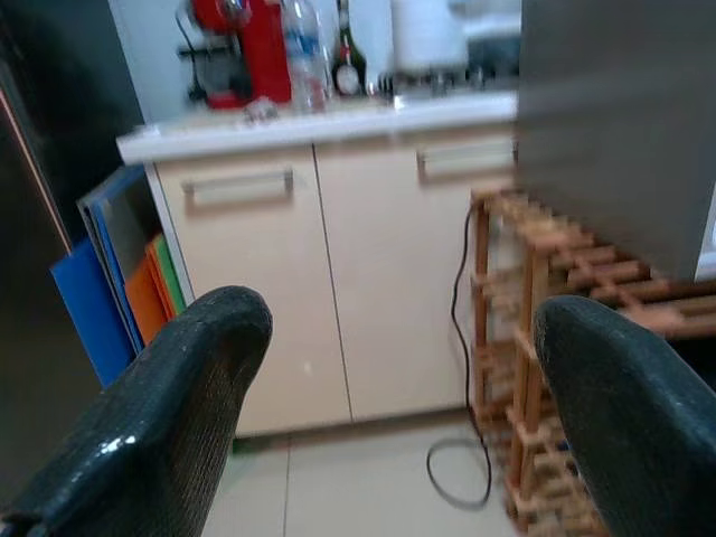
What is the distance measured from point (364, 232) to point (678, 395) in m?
0.817

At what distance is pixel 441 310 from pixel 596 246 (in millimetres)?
404

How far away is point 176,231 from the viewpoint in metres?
0.834

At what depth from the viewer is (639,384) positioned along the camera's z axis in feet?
0.217

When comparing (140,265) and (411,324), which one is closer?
(140,265)

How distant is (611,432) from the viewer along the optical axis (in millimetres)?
74

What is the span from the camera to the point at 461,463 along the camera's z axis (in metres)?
1.020

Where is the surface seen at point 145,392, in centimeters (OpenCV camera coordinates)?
(-3.0, 1.7, 6.2)

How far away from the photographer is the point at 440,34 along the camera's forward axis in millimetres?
1016

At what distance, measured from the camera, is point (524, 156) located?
31.18 inches

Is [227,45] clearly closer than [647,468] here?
No

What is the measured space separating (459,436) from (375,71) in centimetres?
97.2

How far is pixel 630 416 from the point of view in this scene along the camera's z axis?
0.225ft

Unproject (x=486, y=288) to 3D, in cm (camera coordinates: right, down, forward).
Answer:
(24.2, 4.0, 90.3)

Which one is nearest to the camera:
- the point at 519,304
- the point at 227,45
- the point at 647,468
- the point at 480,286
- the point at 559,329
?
the point at 647,468

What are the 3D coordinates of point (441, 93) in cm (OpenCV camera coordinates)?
(14.4, -32.2, 84.3)

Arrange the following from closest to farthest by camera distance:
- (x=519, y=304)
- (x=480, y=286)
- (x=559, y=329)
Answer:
(x=559, y=329)
(x=519, y=304)
(x=480, y=286)

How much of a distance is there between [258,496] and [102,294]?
1.832ft

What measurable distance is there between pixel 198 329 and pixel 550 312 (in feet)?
0.228

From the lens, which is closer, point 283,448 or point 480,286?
point 480,286

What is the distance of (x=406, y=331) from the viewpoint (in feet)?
3.194

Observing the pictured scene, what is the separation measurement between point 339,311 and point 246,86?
558mm

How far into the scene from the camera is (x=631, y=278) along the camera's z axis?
1.708ft
